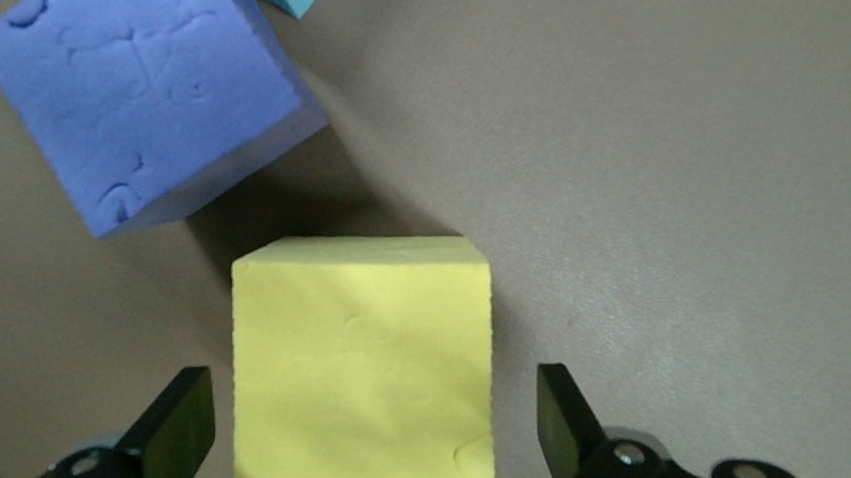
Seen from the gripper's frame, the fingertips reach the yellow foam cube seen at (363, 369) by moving 0cm left, 2cm up and 4cm back.
